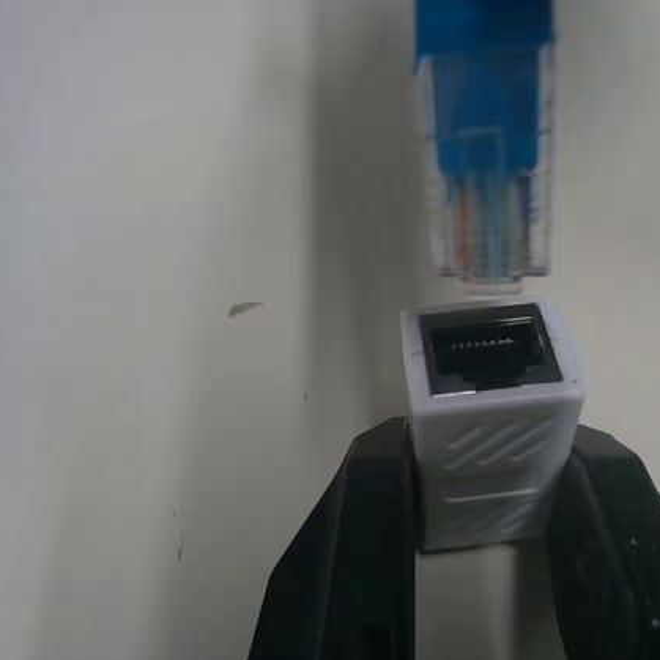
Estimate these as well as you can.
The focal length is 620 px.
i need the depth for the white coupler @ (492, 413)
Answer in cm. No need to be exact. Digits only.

7

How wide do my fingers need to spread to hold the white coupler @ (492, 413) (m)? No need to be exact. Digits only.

0.02

